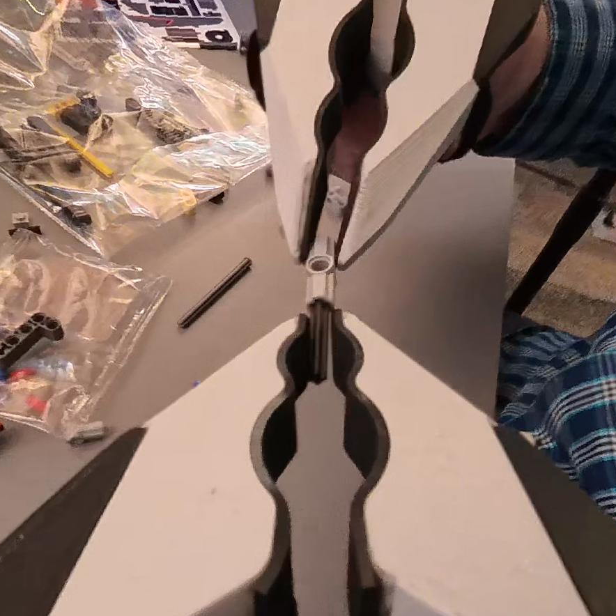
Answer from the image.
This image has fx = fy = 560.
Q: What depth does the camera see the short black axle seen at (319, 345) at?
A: Roughly 131 millimetres
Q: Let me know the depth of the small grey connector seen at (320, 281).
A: Roughly 148 millimetres
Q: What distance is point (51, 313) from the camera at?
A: Roughly 289 millimetres
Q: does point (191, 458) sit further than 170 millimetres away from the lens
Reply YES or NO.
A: NO
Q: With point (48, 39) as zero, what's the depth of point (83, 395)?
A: Roughly -188 millimetres
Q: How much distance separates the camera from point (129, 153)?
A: Roughly 394 millimetres
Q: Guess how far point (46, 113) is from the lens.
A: Roughly 400 millimetres
